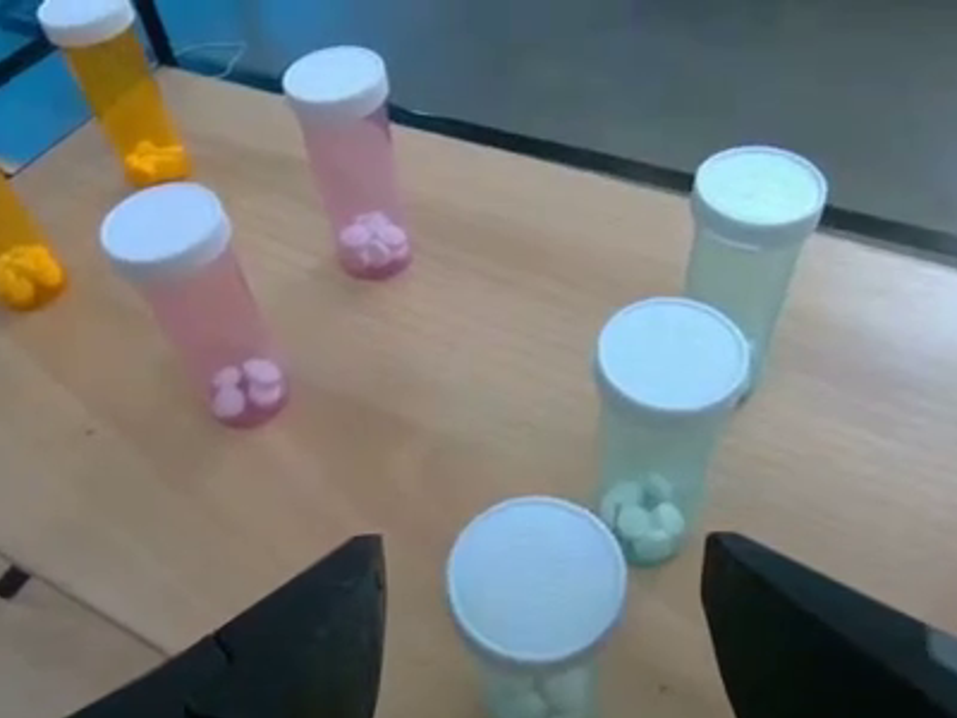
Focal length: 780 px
Question: The pink bottle at (168,250) lands on which side, right or left, if the image is flipped top-to-bottom?
A) right
B) left
Answer: B

Question: Suppose this photo were printed on window glass so it reads correctly from indoors. Seen from indoors, is the white cap at (534,561) to the left or right of the pink bottle at (168,250)?
A) right
B) left
Answer: A

